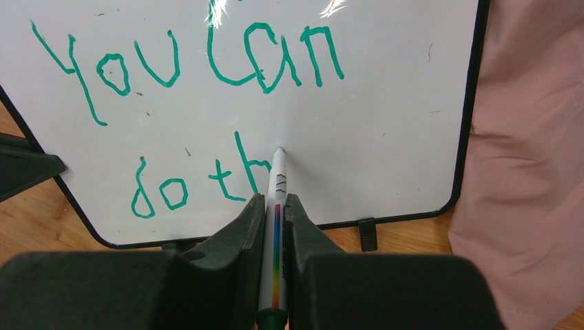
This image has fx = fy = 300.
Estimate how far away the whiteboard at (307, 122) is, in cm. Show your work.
Actual size ~ 29.7 cm
Edge pixels: (20, 122), (467, 122)
Size in pixels = 467 - 20 = 447 px
Distance from the camera = focal length * actual size / size in pixels = 300 * 29.7 / 447 = 19.9 cm
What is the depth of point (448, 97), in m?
0.179
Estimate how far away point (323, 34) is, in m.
0.165
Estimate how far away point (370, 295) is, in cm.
3.1
